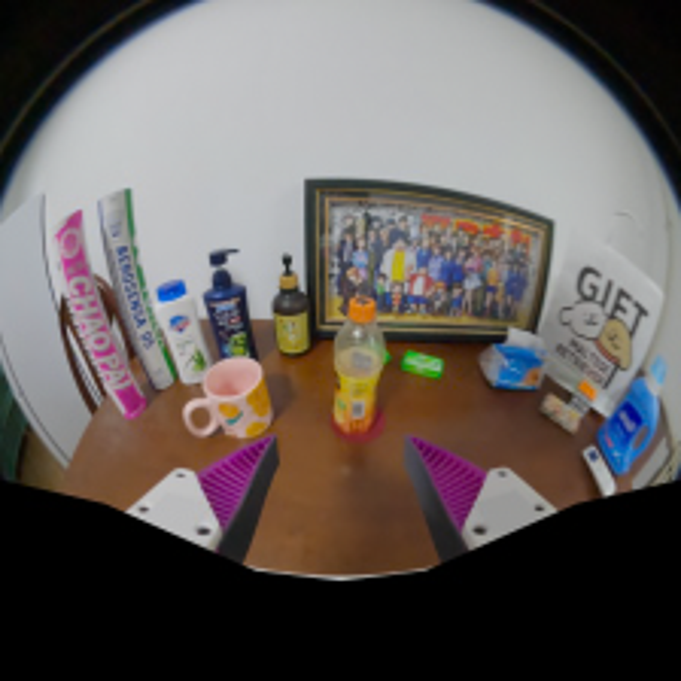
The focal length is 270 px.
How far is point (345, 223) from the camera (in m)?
0.515
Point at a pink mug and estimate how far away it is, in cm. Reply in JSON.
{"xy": [229, 399], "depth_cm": 32.9}
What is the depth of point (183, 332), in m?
0.416
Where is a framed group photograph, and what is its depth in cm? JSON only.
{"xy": [430, 266], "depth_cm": 54.3}
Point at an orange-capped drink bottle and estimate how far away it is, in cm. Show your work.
Position in the image: (360, 372)
Opposite edges: (335, 364), (381, 364)
Size in the image = 381 - 335 = 46 px
Actual size ~ 5.6 cm
Distance = focal length * actual size / size in the image = 270 * 5.6 / 46 = 32.9 cm
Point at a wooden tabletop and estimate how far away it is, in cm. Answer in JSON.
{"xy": [305, 503], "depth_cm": 30.0}
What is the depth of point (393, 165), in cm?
48.8
